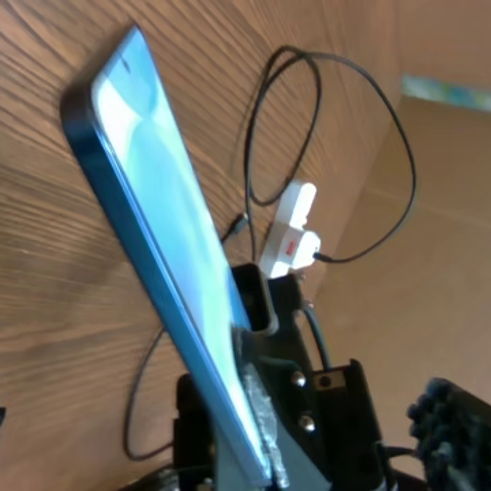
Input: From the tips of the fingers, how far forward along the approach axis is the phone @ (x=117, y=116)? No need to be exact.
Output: Approx. 3 cm
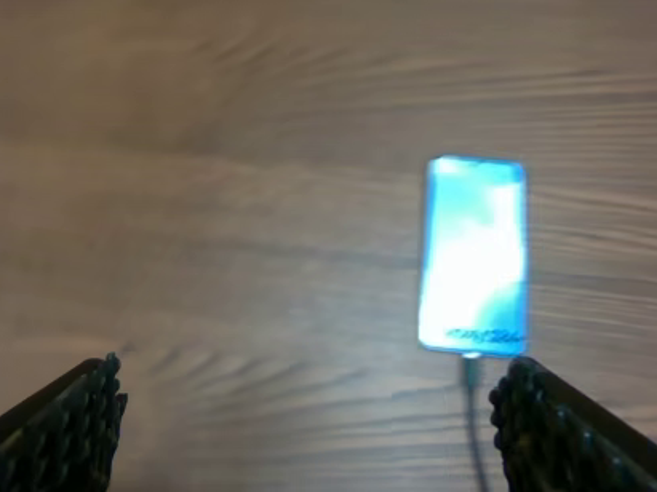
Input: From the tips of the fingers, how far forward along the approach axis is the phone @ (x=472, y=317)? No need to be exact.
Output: Approx. 25 cm
